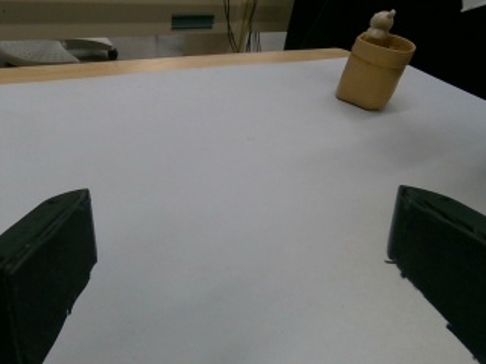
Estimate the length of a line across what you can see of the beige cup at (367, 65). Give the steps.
True size ≈ 6.1 cm
Edge pixels: (350, 57), (396, 80)
Apparent size = √((396 - 350)² + (80 - 57)²) = 51 px
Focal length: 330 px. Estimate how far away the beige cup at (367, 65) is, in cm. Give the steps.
Depth = focal length × true size / apparent size = 330 × 6.1 / 51 = 39.5 cm
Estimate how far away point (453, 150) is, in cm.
36.4
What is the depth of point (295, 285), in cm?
20.5
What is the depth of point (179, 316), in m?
0.18
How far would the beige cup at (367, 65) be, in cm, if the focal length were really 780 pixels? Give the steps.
Depth = focal length × true size / apparent size = 780 × 6.1 / 51 = 93.3 cm
